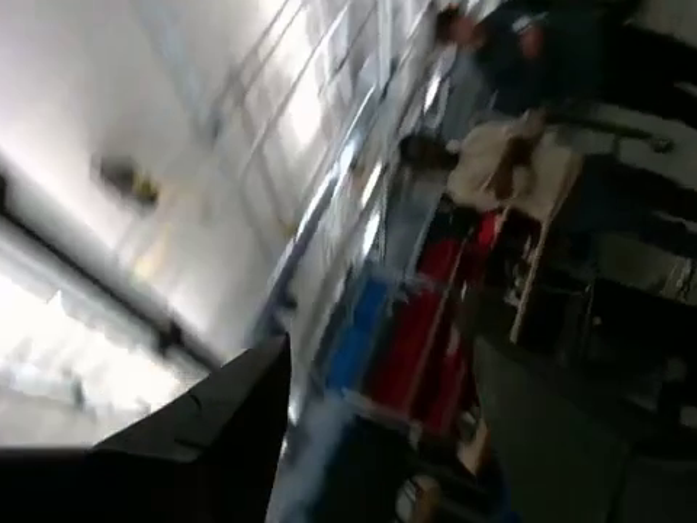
depth of the surface at <217, 196>
Roughly is fine.
It's 316 centimetres away.
Is it the surface at <545, 403> or the surface at <118, 189> that's closer to the camera?
It's the surface at <545, 403>.
In this picture, how far from the camera is the surface at <260, 224>? Roughly is fine.
It's roughly 383 centimetres from the lens.
the surface at <180, 407> or the surface at <179, 106> nearer to camera
The surface at <180, 407> is nearer.
Camera distance of the surface at <42, 381>? Roughly is fine.
Depth: 222 centimetres.
